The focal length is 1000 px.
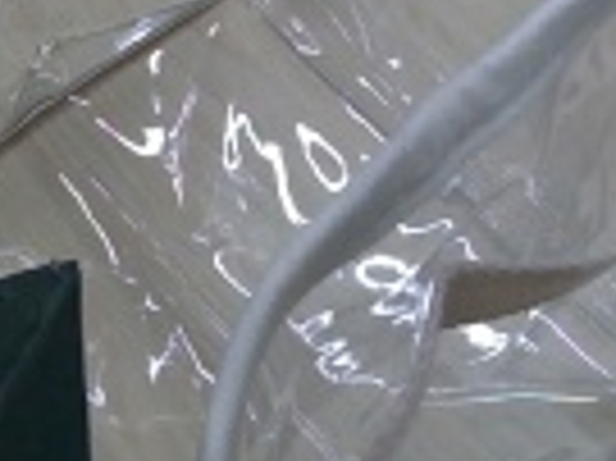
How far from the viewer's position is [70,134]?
0.372m

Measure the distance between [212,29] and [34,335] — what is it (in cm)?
32.4

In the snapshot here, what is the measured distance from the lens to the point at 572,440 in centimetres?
31.0

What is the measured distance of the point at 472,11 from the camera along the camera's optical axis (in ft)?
1.304

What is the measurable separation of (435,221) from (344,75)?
0.073 m

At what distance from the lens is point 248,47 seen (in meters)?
0.389

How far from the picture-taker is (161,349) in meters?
0.327

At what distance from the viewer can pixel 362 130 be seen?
370 mm

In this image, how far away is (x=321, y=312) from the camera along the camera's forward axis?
331mm

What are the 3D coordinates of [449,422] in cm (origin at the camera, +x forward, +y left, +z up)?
(31.4, -4.5, -6.1)

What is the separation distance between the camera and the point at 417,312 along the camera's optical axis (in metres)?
0.330

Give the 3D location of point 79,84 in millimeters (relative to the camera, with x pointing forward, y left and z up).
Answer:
(383, 88, 56)

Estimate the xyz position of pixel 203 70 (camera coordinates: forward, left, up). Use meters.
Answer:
(0.385, 0.041, 0.061)

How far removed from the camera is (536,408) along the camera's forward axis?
1.036 feet
